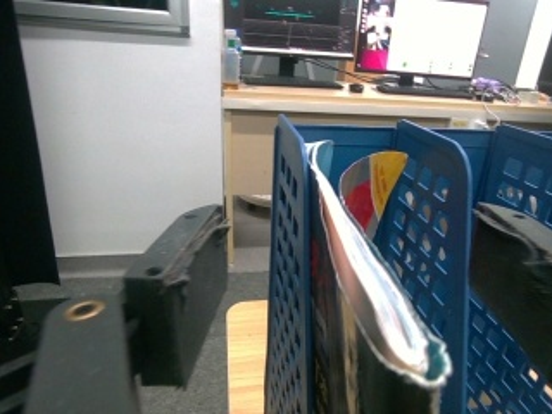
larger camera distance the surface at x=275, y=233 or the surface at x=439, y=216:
The surface at x=275, y=233.
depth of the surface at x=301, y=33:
1747 millimetres.
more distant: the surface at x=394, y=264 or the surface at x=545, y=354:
The surface at x=394, y=264.
